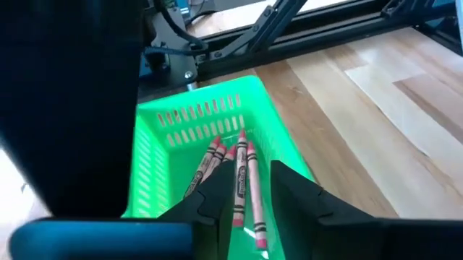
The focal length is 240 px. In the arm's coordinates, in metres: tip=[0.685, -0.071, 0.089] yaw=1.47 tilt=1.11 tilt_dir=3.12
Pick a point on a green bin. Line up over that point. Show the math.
Green bin: at (155, 154)
Where the gripper would land: (265, 230)
Gap right in the picture ≈ -0.089 m
Gap up in the picture ≈ 0.064 m
Picture right, in the arm's axes = (cos(yaw), sin(yaw)) = (cos(1.47), sin(1.47)) = (0.101, 0.995)
Picture up, in the arm's axes = (-sin(yaw), cos(yaw)) = (-0.995, 0.101)
Move = gap right · picture right + gap up · picture up = -0.089 · (0.101, 0.995) + 0.064 · (-0.995, 0.101) = (-0.073, -0.082) m
New position = tip + move = (0.685, -0.071) + (-0.073, -0.082) = (0.612, -0.153) m
Length of the move = √((-0.073)² + (-0.082)²) = 0.110 m
Already lined up (within 0.02 m)? 0.110 ≥ 0.02, so no
